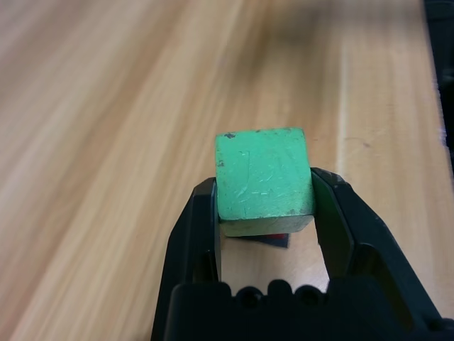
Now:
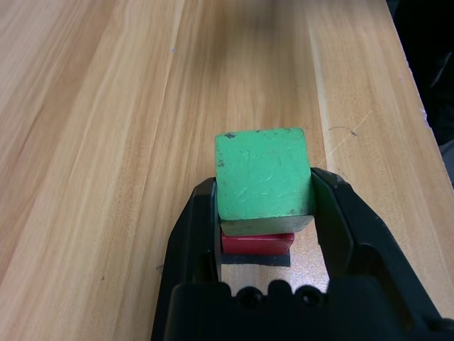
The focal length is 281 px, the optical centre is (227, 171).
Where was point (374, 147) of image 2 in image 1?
[385, 159]
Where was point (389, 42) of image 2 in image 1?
[419, 64]
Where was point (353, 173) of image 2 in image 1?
[360, 180]
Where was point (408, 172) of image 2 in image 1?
[414, 184]
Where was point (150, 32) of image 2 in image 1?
[202, 46]
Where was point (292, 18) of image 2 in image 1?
[328, 38]
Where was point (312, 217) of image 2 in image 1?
on the gripper
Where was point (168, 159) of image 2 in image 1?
[201, 152]
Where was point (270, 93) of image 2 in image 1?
[296, 104]
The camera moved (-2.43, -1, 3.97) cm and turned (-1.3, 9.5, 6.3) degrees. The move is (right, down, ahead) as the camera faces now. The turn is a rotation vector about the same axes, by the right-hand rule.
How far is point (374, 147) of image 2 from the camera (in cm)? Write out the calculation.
In image 1: (385, 159)
Lens distortion: small
Without the rotation = (385, 159) rotated by (1.3, -9.5, -6.3) degrees = (326, 140)
Shift in x = 326 − 374 = -48 px
Pixels from centre = 326 − 227 = 99 px
Depth = (focal length × move right − pixels from centre × move ahead) ÷ shift = (281 × (-2.43) − 99 × 3.97) ÷ (-48) = (-682.83 − 393.03) ÷ (-48) = -1075.86 ÷ (-48) = 22.4 cm
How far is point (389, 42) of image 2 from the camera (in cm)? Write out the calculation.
In image 1: (419, 64)
Lens distortion: small
Without the rotation = (419, 64) rotated by (1.3, -9.5, -6.3) degrees = (347, 50)
Shift in x = 347 − 389 = -42 px
Pixels from centre = 347 − 227 = 120 px
Depth = (focal length × move right − pixels from centre × move ahead) ÷ shift = (281 × (-2.43) − 120 × 3.97) ÷ (-42) = (-682.83 − 476.4) ÷ (-42) = -1159.23 ÷ (-42) = 27.6 cm
